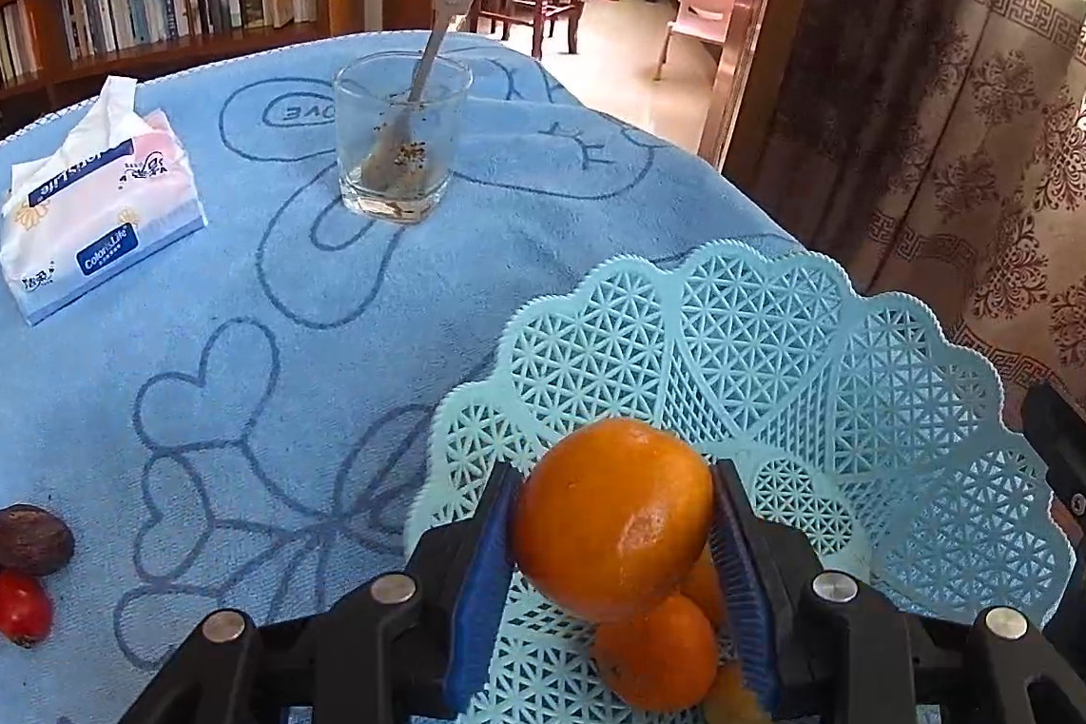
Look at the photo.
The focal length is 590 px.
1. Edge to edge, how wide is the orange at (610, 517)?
3.5 cm
